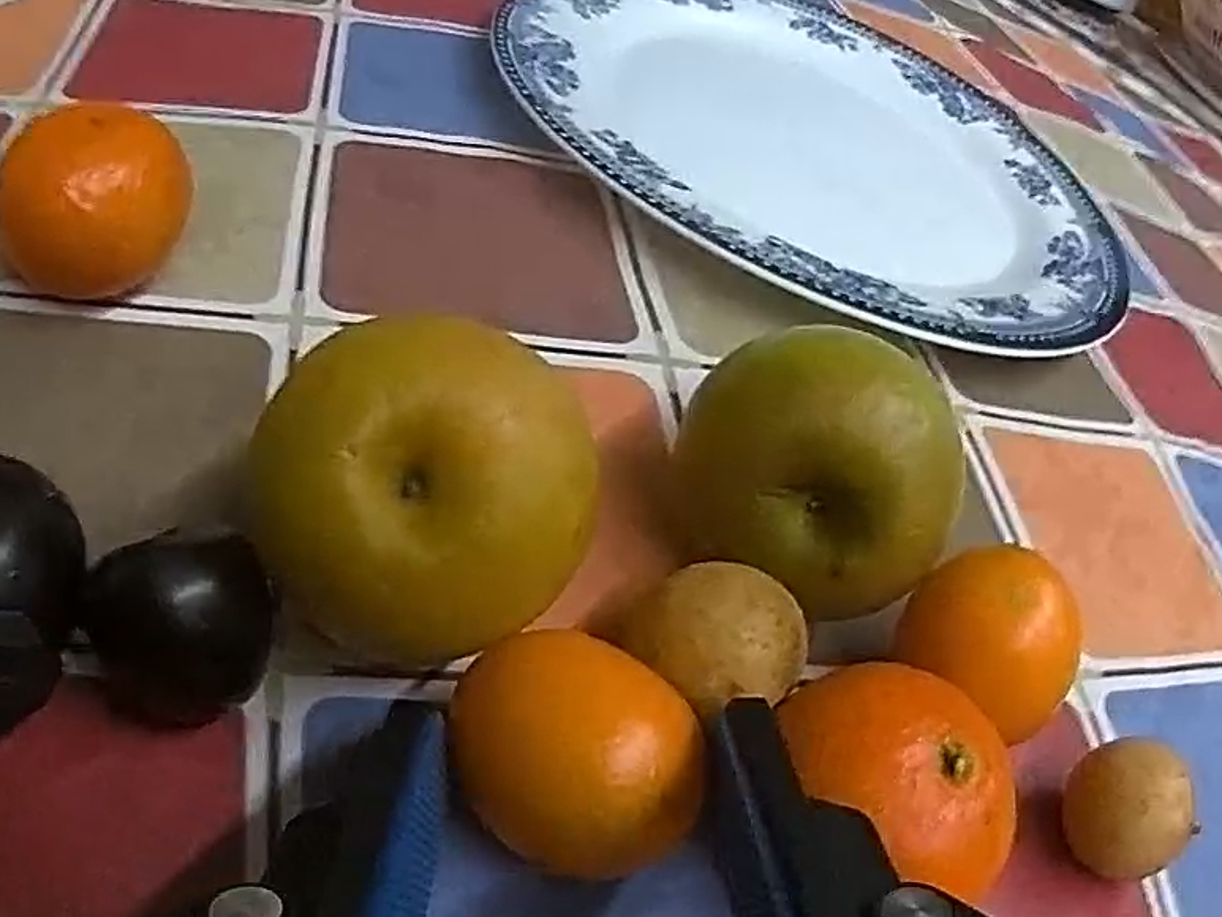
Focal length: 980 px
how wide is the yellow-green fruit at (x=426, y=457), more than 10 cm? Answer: nope
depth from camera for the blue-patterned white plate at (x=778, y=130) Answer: 29.1 cm
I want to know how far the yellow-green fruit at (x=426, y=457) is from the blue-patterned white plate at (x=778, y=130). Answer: 21.9 cm
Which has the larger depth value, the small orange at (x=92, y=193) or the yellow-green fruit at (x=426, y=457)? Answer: the small orange
